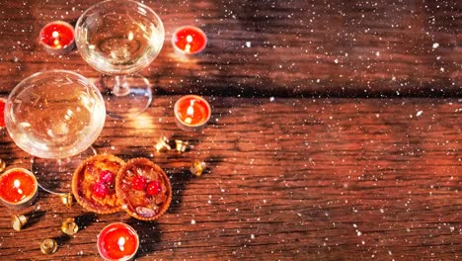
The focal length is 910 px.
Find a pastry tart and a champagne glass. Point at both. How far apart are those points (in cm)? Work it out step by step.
Pastry tart: pixel (143, 189), depth ~ 91.0 cm
Champagne glass: pixel (55, 124), depth ~ 92.3 cm
Difference across the image ~ 11.1 cm
Depth difference = 92.3 - 91.0 = 1.3 cm
Total distance = sqrt(difference across the image**2 + depth difference**2) = sqrt(11.1**2 + 1.3**2) = 11.2 cm
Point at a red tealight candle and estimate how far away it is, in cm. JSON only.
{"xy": [192, 112], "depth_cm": 96.7}
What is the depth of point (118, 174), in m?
0.903
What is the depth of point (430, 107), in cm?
101.2
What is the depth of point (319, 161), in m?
0.965
